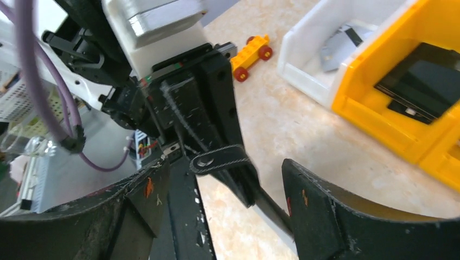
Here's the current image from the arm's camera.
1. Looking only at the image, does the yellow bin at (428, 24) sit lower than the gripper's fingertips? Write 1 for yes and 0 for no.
0
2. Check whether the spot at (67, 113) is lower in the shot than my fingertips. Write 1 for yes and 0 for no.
0
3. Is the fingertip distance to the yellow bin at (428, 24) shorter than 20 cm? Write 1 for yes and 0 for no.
0
